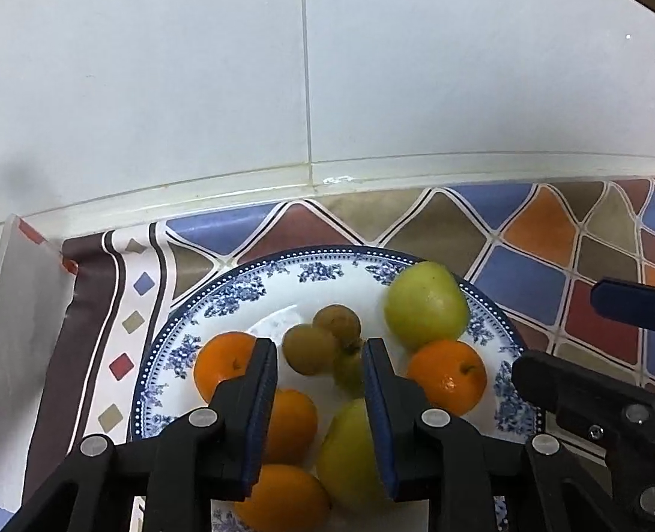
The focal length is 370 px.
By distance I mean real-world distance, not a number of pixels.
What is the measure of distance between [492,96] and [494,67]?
0.084ft

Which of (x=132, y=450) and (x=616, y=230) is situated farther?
(x=616, y=230)

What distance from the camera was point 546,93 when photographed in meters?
0.26

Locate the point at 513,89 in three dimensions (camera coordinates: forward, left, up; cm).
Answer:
(25.4, -15.5, 14.5)

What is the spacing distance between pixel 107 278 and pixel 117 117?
0.12m

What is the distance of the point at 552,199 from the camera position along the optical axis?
286mm

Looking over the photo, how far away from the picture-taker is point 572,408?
8.1 centimetres

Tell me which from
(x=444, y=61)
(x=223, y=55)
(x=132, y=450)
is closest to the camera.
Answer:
(x=132, y=450)

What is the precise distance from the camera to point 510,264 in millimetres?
269

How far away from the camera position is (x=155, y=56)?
7.49 inches

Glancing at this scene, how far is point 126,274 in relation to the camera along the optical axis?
254 millimetres

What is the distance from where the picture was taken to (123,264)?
0.25 meters

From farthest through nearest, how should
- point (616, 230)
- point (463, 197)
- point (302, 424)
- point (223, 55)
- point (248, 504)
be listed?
point (616, 230)
point (463, 197)
point (223, 55)
point (302, 424)
point (248, 504)

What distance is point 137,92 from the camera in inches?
7.95

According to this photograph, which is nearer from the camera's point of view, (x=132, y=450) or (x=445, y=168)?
(x=132, y=450)

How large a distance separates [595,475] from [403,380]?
0.15 m

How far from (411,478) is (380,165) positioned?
245 millimetres

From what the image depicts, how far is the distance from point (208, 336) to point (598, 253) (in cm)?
33.7

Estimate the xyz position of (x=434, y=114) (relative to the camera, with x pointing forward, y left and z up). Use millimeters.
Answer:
(259, -83, 116)

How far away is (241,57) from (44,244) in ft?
0.62

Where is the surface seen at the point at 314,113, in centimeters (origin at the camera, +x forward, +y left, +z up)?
(24.3, 0.9, 10.6)

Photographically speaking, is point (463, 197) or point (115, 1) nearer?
point (115, 1)

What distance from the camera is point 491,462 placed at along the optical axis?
6.8 centimetres
